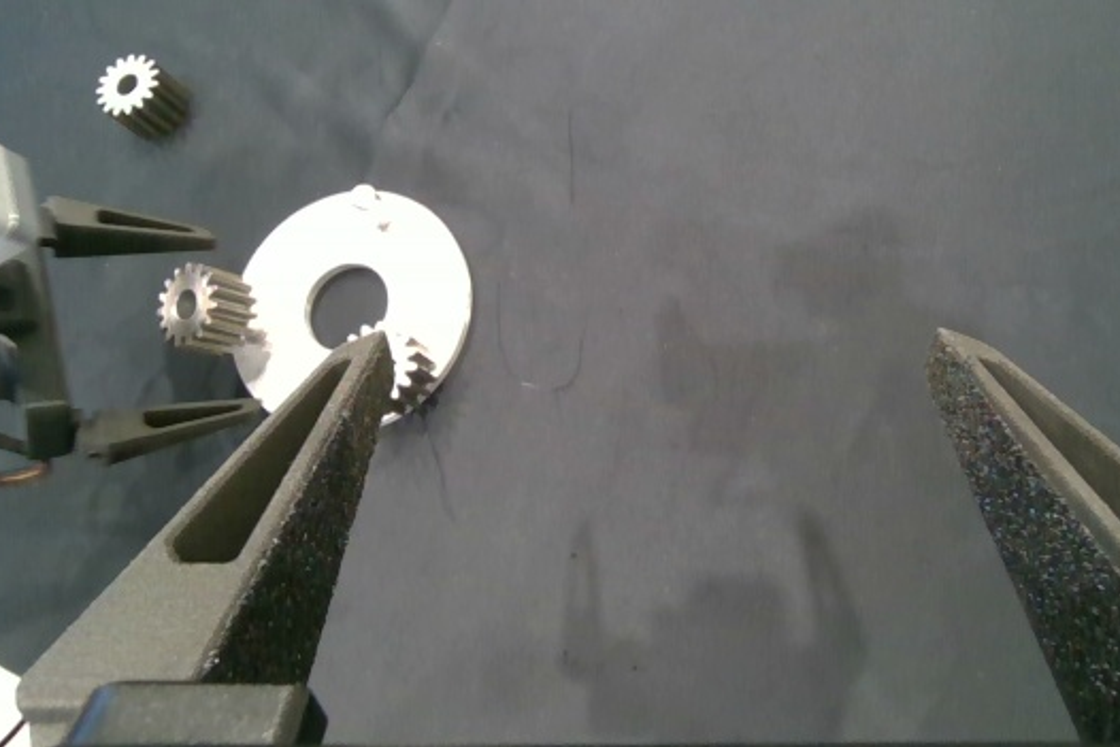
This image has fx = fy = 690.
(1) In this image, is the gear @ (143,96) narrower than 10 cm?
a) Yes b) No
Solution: a)
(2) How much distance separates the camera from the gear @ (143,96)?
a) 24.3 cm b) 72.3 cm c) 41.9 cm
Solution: c)
